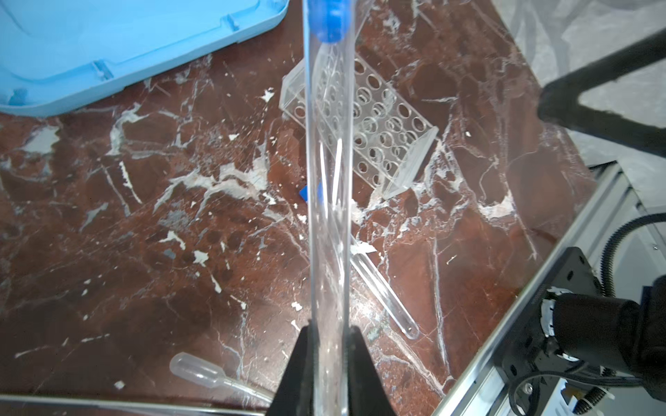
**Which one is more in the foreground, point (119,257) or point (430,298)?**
Point (119,257).

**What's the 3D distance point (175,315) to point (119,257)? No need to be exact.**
5 centimeters.

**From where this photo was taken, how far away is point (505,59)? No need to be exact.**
35 centimeters.

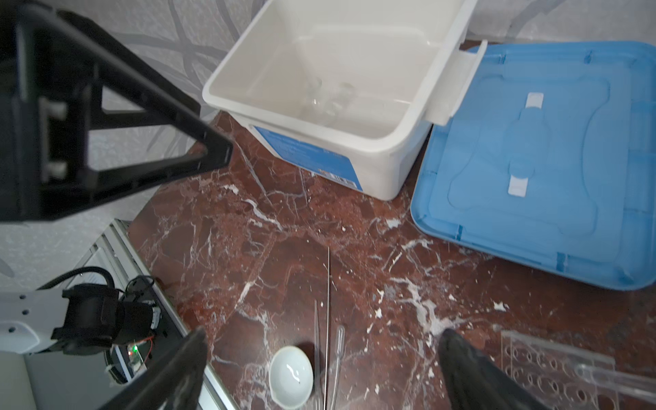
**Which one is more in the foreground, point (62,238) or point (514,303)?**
Point (514,303).

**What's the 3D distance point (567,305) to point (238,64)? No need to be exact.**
54 centimeters.

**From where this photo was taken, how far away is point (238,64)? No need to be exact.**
38 centimeters.

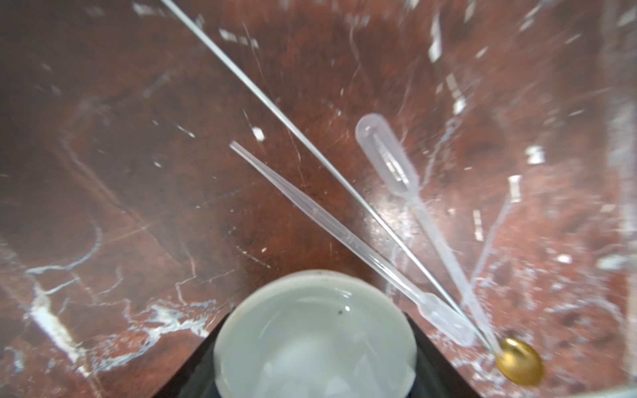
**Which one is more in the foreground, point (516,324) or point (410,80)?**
Point (410,80).

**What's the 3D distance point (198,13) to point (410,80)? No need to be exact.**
8 centimeters.

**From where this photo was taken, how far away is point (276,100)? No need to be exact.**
9 centimeters.

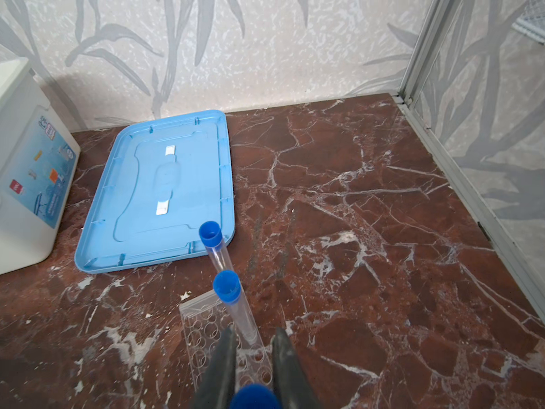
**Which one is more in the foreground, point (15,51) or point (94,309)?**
Point (94,309).

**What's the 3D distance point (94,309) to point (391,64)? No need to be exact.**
70 centimeters.

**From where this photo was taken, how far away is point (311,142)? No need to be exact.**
46 centimeters.

